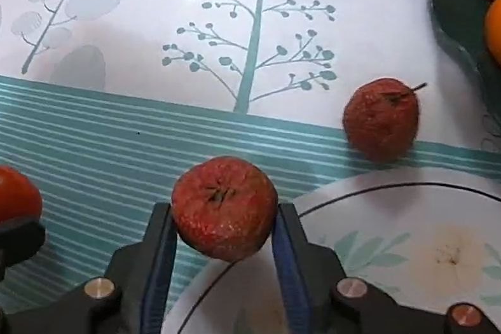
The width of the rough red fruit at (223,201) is 0.030 meters.
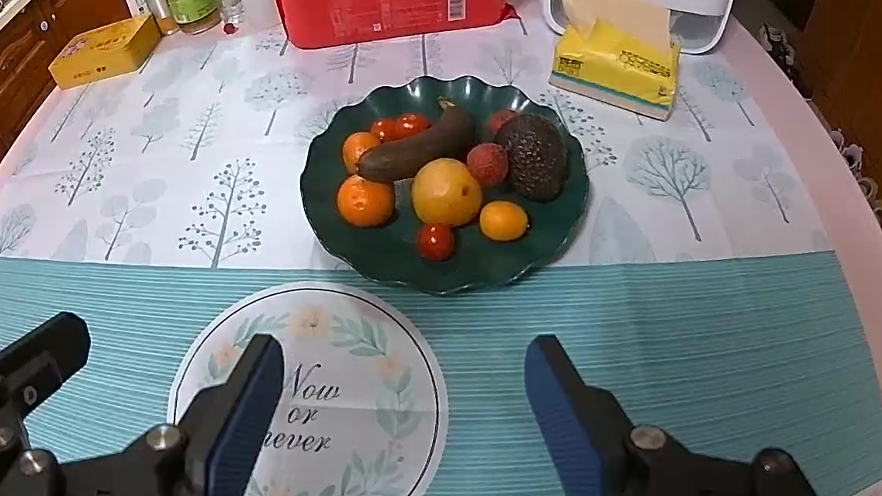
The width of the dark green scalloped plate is 0.235 meters.
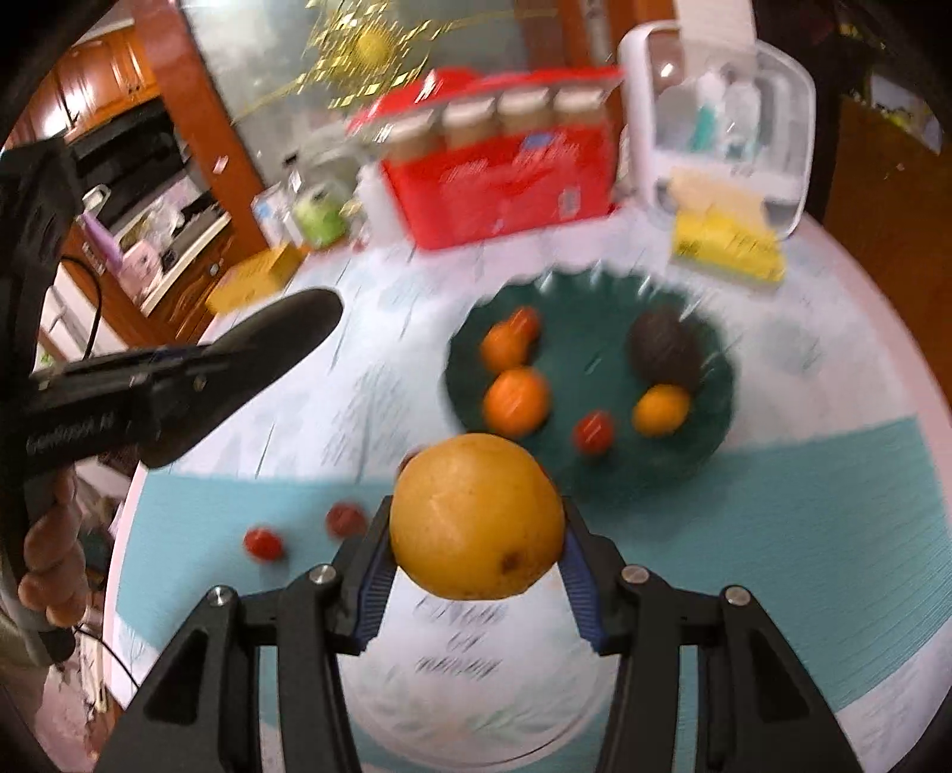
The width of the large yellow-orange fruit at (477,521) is 0.048 meters.
